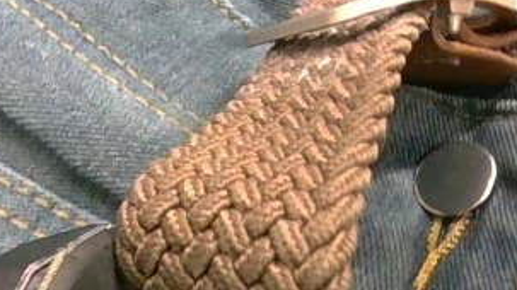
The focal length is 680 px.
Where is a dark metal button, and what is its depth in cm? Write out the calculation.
Position in the image: (456, 176)
Opposite edges: (415, 179), (495, 179)
Apparent span = 495 - 415 = 80 px
Actual span ≈ 1.6 cm
Depth = focal length * actual span / apparent span = 680 * 1.6 / 80 = 13.6 cm
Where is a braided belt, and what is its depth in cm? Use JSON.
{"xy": [239, 227], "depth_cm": 8.3}
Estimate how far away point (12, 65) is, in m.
0.145
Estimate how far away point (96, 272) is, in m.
0.081
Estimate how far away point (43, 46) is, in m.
0.150
